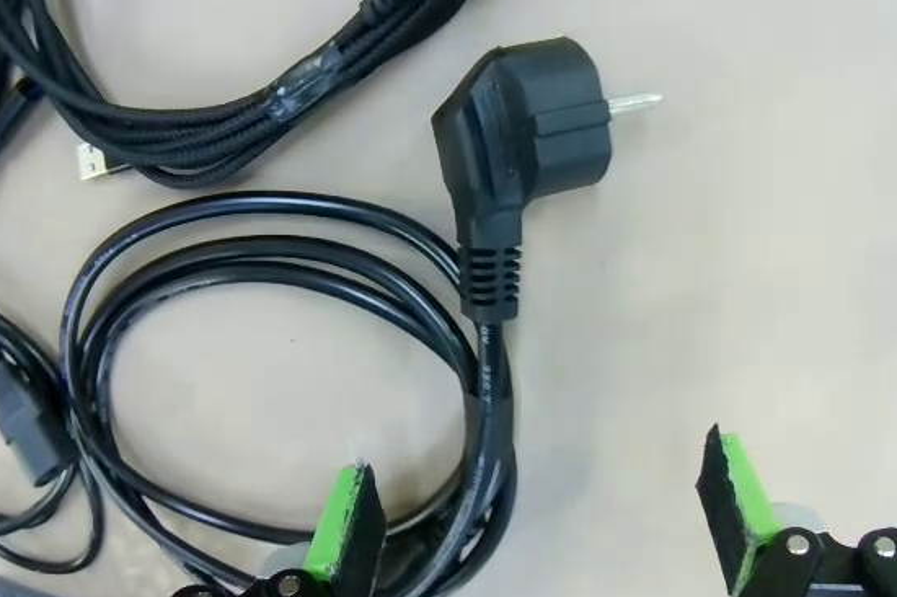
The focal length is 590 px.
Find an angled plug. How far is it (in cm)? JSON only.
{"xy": [522, 116], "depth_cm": 12.5}
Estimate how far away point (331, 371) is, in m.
0.189
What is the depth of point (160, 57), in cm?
16.5
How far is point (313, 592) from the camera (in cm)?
9.3
